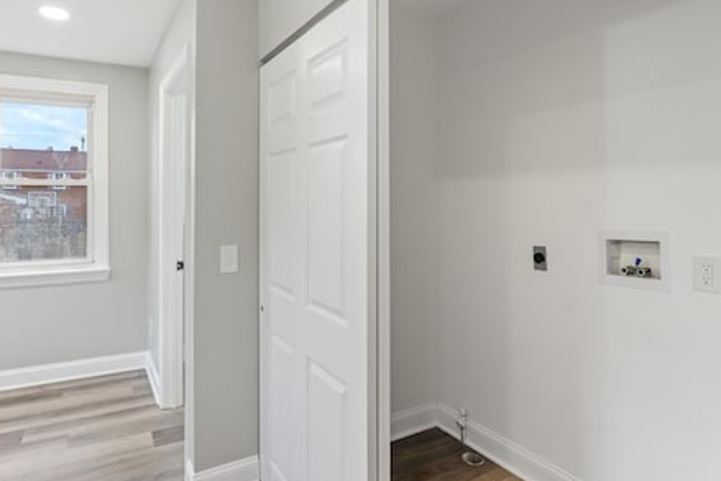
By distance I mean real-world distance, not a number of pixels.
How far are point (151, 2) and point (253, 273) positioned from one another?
1.61m

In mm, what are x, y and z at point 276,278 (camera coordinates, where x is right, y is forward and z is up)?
(-381, 1915, -161)

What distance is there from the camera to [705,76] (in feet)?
5.31

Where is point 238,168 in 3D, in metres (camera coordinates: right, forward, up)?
(-0.58, 1.97, 0.34)

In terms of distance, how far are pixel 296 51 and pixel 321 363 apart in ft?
3.90

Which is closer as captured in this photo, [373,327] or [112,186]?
[373,327]

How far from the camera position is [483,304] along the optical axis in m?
2.48

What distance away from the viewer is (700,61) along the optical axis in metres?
1.62

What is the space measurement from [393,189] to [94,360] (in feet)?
8.90

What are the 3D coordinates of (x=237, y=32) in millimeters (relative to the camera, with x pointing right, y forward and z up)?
(-585, 1928, 982)

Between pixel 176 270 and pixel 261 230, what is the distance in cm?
110

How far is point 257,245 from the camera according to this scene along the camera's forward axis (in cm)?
206

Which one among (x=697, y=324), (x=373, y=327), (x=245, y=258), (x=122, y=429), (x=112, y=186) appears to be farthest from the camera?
(x=112, y=186)

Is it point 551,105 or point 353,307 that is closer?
point 353,307

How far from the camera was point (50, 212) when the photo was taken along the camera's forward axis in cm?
317

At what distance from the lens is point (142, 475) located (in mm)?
2201

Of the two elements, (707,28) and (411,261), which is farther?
(411,261)

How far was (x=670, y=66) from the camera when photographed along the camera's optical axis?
1694 millimetres

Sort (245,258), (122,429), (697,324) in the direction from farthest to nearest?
1. (122,429)
2. (245,258)
3. (697,324)

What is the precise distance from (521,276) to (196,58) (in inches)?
74.6

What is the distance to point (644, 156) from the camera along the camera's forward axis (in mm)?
1796

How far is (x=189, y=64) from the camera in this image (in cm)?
194

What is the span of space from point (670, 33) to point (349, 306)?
5.15ft
